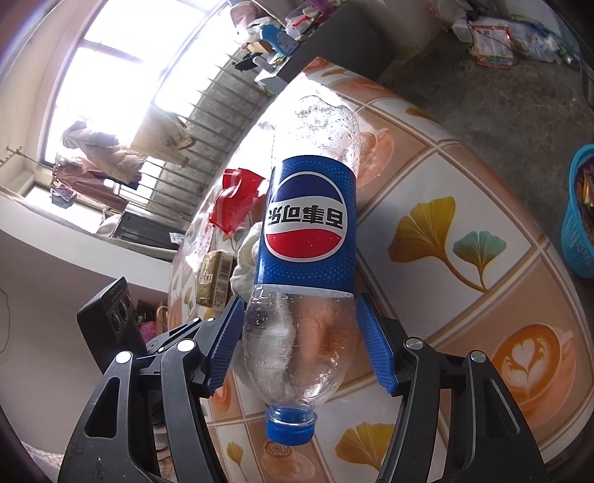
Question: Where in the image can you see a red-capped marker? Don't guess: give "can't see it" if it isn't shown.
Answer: can't see it

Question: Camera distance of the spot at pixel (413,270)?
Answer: The range from the camera to the spot at pixel (413,270) is 125 mm.

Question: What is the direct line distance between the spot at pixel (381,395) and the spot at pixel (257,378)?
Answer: The spot at pixel (257,378) lies at a distance from the spot at pixel (381,395) of about 77 mm.

